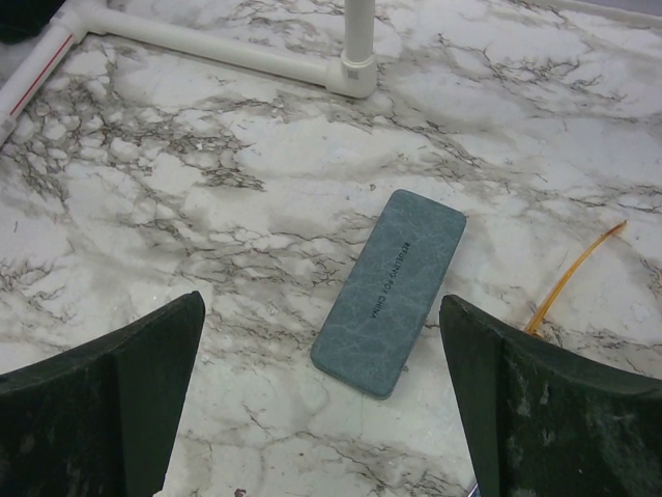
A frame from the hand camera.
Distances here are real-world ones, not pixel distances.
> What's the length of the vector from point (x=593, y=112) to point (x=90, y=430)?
Just about 0.468 meters.
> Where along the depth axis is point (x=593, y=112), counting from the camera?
The depth is 0.393 meters.
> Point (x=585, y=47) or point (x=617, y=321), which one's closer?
Point (x=617, y=321) is nearer.
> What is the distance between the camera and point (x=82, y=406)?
Estimated at 0.080 meters.
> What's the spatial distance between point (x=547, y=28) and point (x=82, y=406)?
0.532 meters or so.
